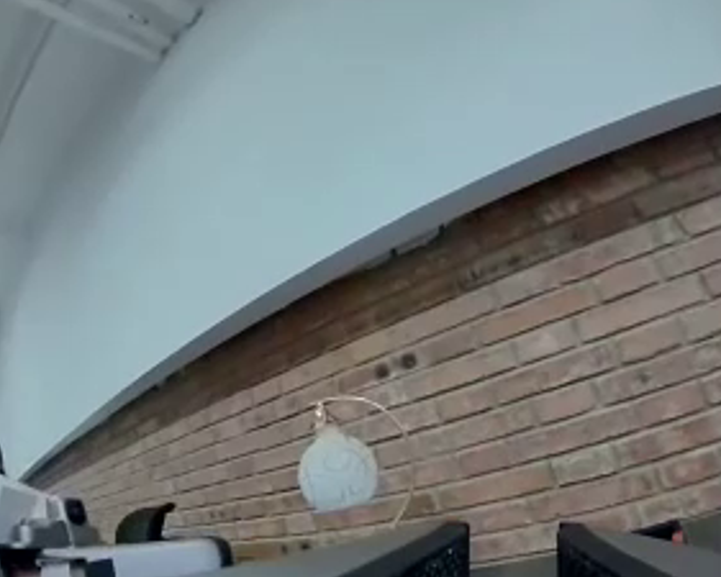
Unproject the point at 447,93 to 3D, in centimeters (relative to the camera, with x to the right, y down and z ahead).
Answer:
(14.2, -36.9, 69.2)

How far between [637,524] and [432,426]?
0.435m

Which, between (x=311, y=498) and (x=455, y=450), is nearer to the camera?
(x=311, y=498)

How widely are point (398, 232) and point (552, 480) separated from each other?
546 millimetres

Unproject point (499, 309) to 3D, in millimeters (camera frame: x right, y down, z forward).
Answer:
(254, 36, 691)

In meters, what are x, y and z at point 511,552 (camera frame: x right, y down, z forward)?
(0.253, 0.503, 0.590)

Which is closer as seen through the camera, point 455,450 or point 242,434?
point 455,450

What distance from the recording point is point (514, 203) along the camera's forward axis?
0.707 metres

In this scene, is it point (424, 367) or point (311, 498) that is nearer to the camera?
point (311, 498)

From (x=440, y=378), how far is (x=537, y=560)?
0.400 meters

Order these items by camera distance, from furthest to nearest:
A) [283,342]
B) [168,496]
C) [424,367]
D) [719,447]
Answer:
[168,496]
[283,342]
[424,367]
[719,447]

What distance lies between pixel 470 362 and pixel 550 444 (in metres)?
0.218

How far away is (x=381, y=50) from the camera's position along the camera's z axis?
0.827m

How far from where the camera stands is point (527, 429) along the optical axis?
0.617 meters

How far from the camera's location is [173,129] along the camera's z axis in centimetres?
137.8

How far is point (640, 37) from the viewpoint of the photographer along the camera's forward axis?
48.5cm

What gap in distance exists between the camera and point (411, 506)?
29.04 inches

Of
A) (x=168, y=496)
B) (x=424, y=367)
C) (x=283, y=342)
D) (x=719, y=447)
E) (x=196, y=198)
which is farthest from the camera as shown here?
(x=168, y=496)

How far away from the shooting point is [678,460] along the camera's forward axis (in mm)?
440

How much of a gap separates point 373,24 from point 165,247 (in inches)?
33.31

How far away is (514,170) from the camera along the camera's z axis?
601 millimetres

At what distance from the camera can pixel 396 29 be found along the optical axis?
816 millimetres

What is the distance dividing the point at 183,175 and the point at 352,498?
108.1 cm
